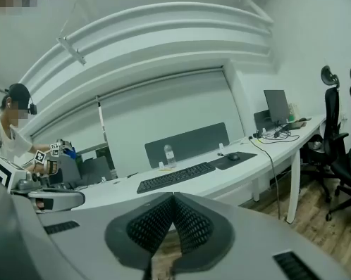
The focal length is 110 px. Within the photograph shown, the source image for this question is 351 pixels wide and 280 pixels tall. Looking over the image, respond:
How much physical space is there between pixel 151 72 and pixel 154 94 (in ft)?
0.843

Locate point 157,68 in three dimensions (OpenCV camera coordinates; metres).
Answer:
(-0.202, -0.797, 1.049)

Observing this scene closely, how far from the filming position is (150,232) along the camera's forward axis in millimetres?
70

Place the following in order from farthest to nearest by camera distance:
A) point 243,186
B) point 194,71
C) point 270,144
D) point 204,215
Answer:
point 194,71, point 243,186, point 270,144, point 204,215

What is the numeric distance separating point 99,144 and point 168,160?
3.090ft

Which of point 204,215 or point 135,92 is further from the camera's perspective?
point 135,92

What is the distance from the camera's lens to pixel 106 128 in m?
1.168

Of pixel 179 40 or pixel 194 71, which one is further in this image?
pixel 194 71

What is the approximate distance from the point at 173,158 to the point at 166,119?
0.540 meters

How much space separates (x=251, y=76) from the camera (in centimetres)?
109.7

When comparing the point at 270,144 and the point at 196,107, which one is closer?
the point at 270,144

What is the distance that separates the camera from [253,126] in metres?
1.092

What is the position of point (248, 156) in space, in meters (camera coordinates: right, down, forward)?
(0.435, 0.100, 0.558)

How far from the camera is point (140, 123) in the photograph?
1191mm

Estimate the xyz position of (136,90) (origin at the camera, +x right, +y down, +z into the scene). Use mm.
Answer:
(-478, -598, 1193)

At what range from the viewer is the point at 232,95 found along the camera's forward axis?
4.184 feet

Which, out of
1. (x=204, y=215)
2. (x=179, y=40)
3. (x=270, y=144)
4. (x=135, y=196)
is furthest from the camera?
(x=179, y=40)

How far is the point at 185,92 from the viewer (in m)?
1.229

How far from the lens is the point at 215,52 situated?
1068 millimetres

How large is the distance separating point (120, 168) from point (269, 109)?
180.0 centimetres

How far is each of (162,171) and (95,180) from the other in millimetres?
716

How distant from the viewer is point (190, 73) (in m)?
1.219

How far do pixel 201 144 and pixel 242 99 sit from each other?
32.14 inches
